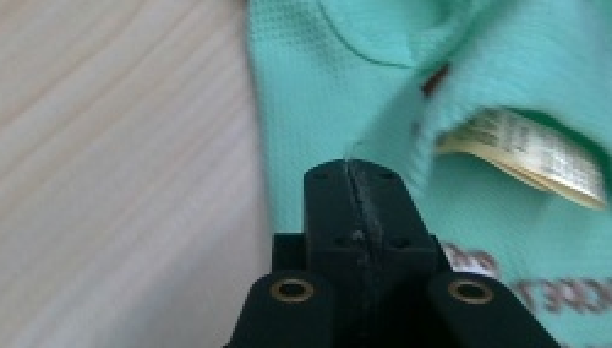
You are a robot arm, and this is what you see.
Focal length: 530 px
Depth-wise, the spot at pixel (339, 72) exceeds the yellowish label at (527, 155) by 4 cm.
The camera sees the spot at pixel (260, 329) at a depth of 6 cm.
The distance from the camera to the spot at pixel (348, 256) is 8 cm.
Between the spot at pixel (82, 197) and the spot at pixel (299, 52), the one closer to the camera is the spot at pixel (82, 197).
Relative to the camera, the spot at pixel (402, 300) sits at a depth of 8 cm.
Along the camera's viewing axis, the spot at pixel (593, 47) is 15 cm out.
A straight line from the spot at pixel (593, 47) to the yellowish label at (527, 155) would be 4 cm long.
